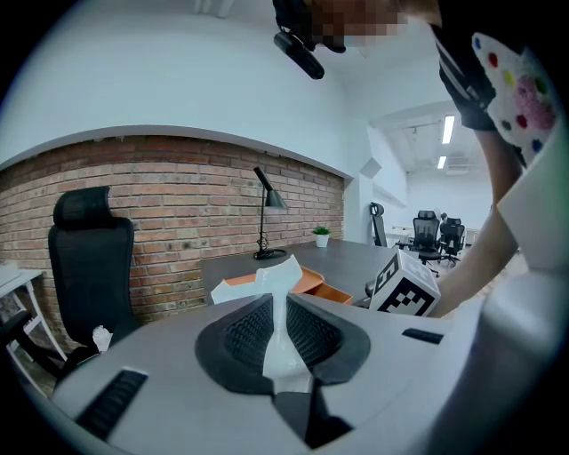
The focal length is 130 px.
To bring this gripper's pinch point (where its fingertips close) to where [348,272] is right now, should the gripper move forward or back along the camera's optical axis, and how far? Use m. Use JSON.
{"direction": "forward", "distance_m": 0.451}

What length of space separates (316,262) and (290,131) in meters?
0.882

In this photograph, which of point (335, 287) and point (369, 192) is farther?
point (369, 192)

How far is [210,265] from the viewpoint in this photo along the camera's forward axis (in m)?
0.620

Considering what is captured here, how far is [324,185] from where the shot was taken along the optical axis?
127.3 cm

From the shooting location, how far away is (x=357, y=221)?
1.413m

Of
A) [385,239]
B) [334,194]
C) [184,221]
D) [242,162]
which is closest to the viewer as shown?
[184,221]

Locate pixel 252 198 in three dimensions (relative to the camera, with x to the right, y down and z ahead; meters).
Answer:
(-0.208, -0.186, 0.850)

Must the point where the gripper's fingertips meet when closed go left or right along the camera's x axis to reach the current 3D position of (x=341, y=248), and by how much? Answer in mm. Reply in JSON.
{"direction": "right", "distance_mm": 437}

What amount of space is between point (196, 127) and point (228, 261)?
716 mm

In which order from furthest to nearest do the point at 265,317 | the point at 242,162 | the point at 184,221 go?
the point at 242,162, the point at 184,221, the point at 265,317

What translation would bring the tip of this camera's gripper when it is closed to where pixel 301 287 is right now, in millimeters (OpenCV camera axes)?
(37, 100, 209)

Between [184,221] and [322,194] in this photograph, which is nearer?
[184,221]

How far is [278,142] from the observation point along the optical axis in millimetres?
779

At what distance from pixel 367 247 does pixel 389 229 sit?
3.092 meters

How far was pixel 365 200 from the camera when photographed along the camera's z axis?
4.771ft

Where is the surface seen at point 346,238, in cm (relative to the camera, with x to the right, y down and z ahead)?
(74.9, 14.0, 151.7)

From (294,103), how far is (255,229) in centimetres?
103.4

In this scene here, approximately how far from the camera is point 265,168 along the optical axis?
0.888 meters

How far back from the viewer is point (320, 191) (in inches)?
49.08

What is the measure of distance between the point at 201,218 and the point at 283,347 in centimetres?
76.0

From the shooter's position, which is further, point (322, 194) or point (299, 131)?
point (322, 194)

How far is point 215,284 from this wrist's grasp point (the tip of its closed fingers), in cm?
45.6

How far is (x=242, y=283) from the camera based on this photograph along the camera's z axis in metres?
0.323

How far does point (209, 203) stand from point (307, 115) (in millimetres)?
1029

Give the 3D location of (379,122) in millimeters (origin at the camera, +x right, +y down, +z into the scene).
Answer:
(1189, -1311, 1203)

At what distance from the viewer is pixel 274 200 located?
2.479 ft
